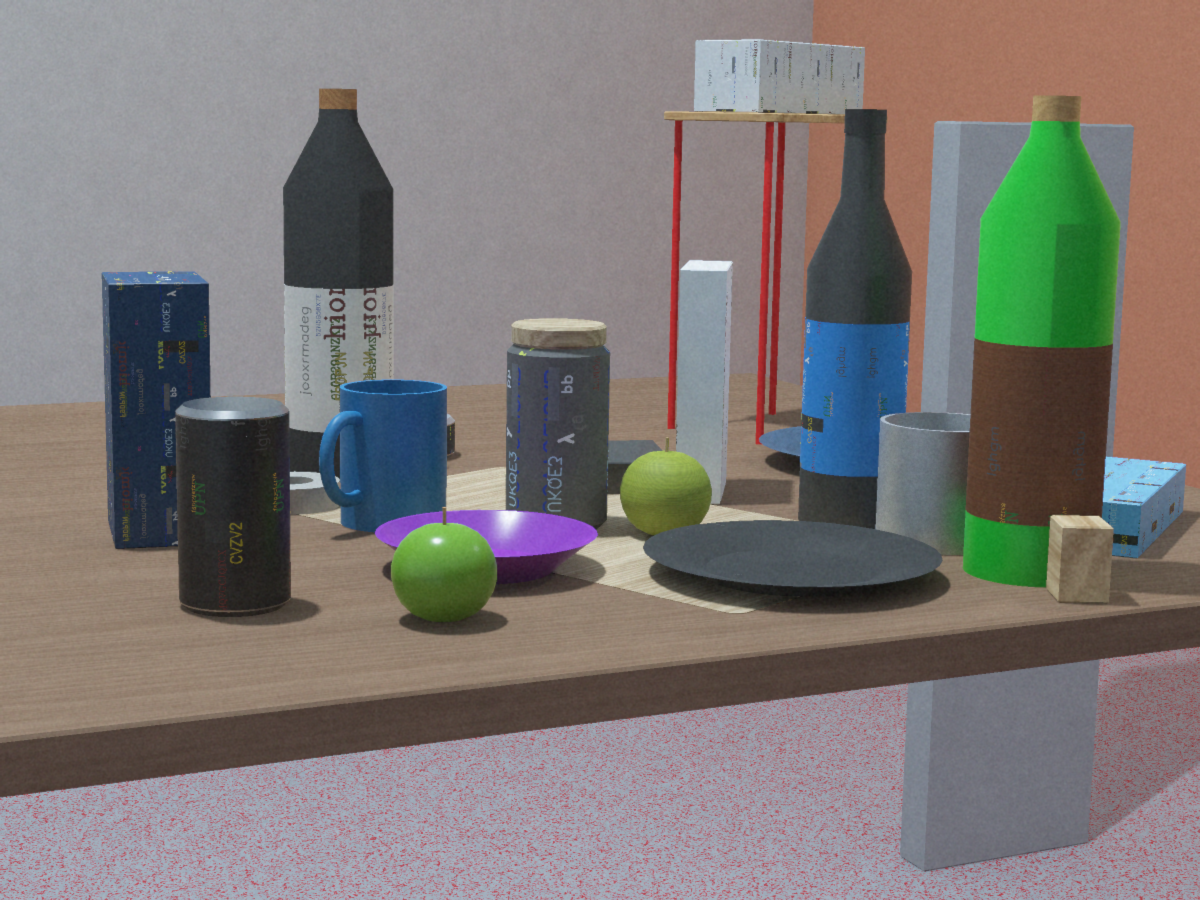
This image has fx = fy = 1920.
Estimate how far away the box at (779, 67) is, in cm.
170.4
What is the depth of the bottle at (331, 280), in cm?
152.9
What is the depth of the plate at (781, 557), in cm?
123.0
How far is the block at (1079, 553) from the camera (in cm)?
118.3
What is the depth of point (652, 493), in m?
1.33
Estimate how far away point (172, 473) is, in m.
1.29
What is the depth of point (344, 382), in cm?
153.0
